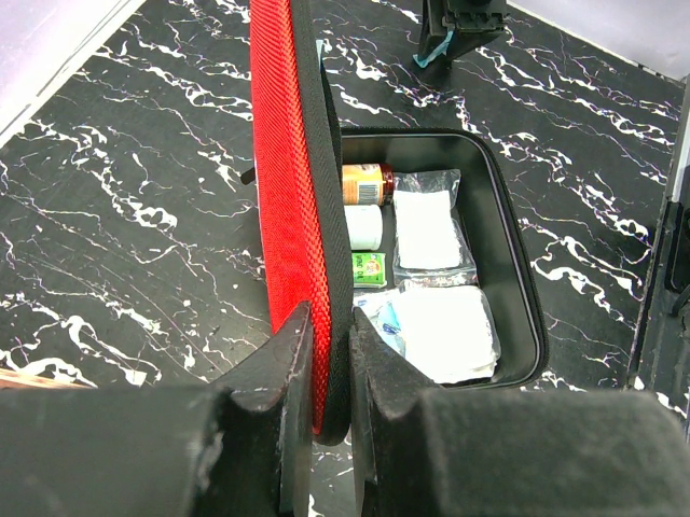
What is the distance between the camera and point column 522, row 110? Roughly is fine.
55 cm
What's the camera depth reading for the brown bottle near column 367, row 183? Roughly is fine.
42 cm
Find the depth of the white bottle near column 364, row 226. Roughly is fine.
41 cm
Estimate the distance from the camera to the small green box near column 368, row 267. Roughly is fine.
41 cm
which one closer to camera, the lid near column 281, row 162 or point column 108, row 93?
The lid near column 281, row 162
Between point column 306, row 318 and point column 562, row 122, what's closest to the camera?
Point column 306, row 318
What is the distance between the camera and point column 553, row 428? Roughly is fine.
3 cm
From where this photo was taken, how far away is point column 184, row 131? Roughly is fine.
47 cm
